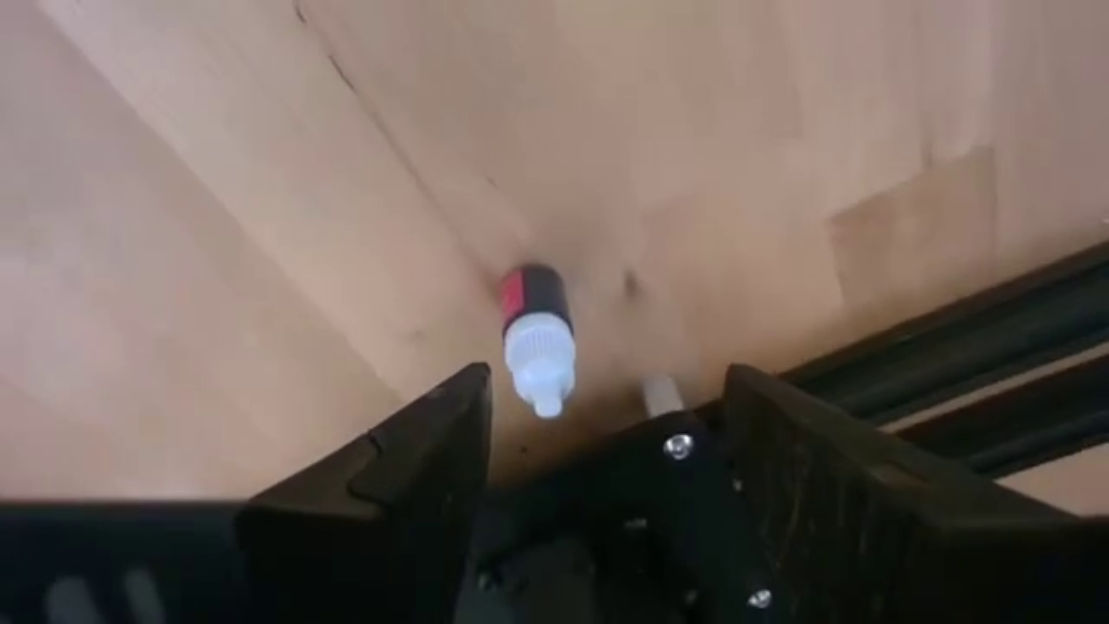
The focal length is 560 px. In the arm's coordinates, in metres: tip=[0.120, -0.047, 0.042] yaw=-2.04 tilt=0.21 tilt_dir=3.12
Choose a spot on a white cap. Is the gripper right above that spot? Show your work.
White cap: at (541, 352)
Going straight down, the gripper lands at: (574, 273)
Offset right in the image ≈ -0.011 m
Offset up in the image ≈ -0.002 m
Image right, in the arm's axes = (cos(yaw), sin(yaw)) = (cos(-2.04), sin(-2.04)) = (-0.452, -0.892)
Image up, in the arm's axes = (-sin(yaw), cos(yaw)) = (0.892, -0.452)
Move = offset right · image right + offset up · image up = -0.011 · (-0.452, -0.892) + (-0.002) · (0.892, -0.452) = (0.003, 0.011) m
Target = tip + move = (0.120, -0.047) + (0.003, 0.011) = (0.123, -0.036) m
Distance to move = √(0.003² + 0.011²) = 0.011 m
Lined up (within 0.02 m)? 0.011 < 0.02, so yes
